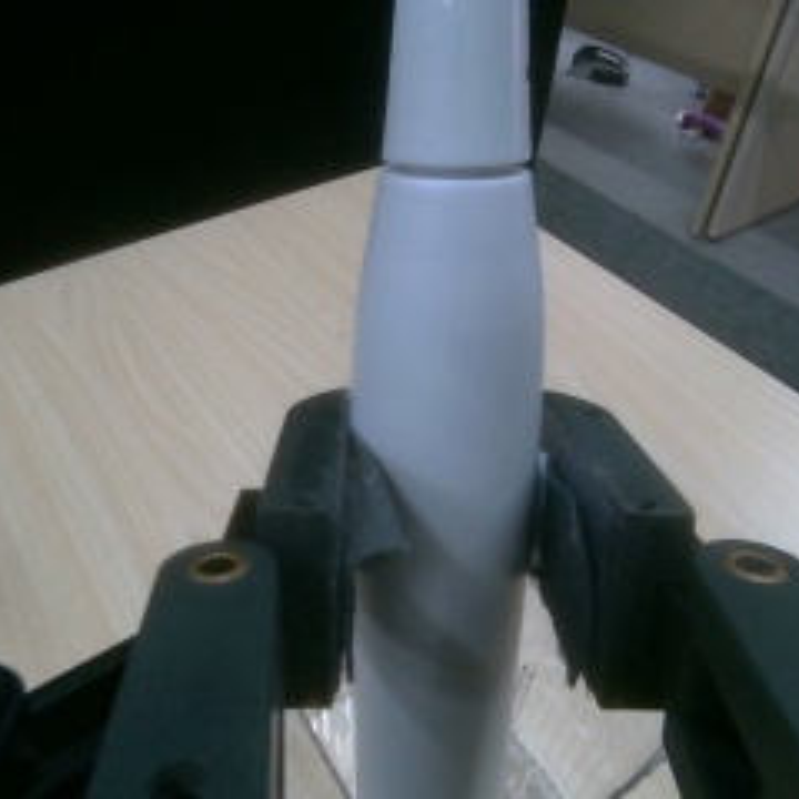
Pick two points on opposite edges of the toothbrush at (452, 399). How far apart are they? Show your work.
Actual size ≈ 2.3 cm
Endpoints: (350, 396), (540, 403)
Size in the image = √((540 - 350)² + (403 - 396)²) = 190 px
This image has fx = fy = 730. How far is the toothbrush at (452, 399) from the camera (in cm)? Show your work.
Depth = focal length × actual size / size in the image = 730 × 2.3 / 190 = 8.8 cm
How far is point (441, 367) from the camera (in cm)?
8.4
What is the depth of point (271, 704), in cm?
5.4
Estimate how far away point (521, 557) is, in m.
0.095
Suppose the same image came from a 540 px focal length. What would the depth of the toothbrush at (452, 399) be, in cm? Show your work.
Depth = focal length × actual size / size in the image = 540 × 2.3 / 190 = 6.5 cm
